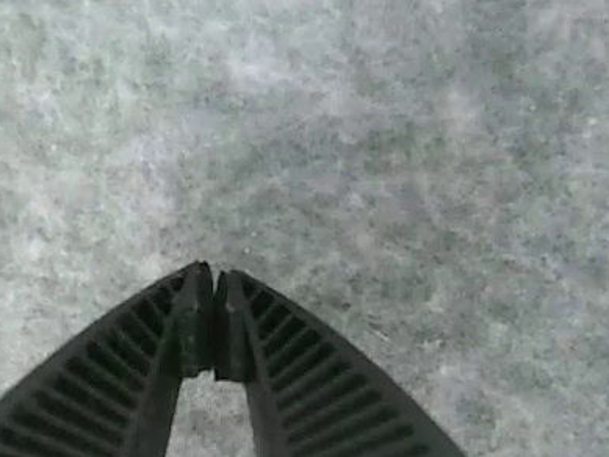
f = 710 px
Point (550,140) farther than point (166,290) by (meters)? ~0.023 m
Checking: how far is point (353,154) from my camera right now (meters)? ~0.135 m
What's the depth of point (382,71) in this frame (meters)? ~0.133 m
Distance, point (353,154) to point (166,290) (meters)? ~0.044 m
